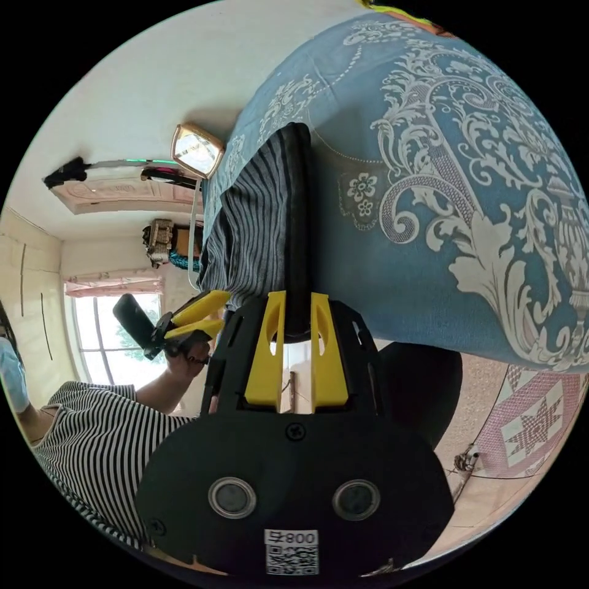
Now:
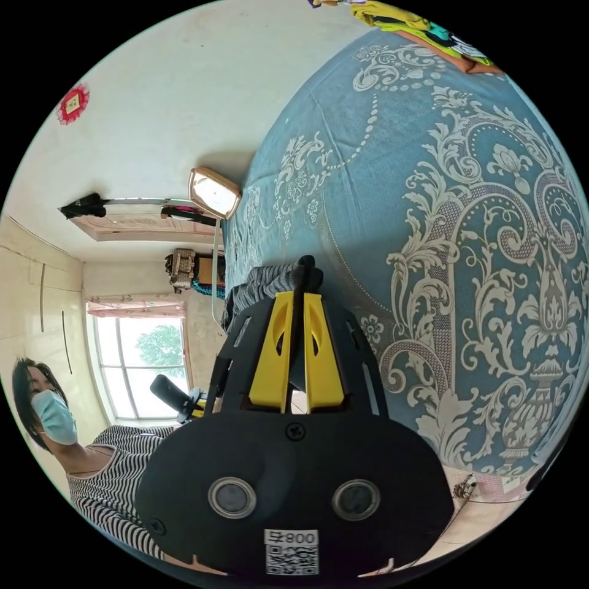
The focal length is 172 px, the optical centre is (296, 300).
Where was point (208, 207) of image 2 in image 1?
[190, 166]
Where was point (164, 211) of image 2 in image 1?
[144, 173]
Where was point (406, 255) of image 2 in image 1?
[388, 118]
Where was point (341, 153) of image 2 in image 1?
[327, 80]
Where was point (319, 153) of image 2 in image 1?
[307, 86]
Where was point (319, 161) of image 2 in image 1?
[306, 91]
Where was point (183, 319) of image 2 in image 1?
[161, 296]
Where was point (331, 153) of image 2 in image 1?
[318, 83]
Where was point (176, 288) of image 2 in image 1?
[153, 262]
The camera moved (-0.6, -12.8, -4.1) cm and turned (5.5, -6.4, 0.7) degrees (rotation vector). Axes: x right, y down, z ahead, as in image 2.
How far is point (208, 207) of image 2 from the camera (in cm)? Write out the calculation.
In image 1: (190, 166)
Lens distortion: too large to triangulate
Depth by eye ≈ 87.9 cm
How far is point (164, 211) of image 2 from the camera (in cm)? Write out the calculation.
In image 1: (144, 173)
Lens distortion: too large to triangulate
Depth by eye ≈ 85.9 cm
